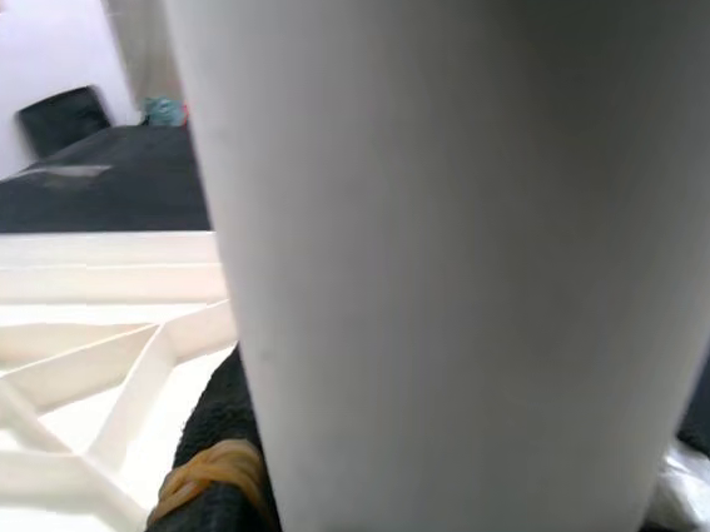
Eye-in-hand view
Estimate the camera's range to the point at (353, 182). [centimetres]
Approx. 4.8 cm
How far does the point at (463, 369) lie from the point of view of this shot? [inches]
Approx. 2.2 in
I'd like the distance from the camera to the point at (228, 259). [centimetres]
Approx. 6.3 cm
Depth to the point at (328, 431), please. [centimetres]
Approx. 6.3 cm
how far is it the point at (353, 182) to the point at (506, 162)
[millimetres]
Approx. 14 mm
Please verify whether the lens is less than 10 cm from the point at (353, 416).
Yes
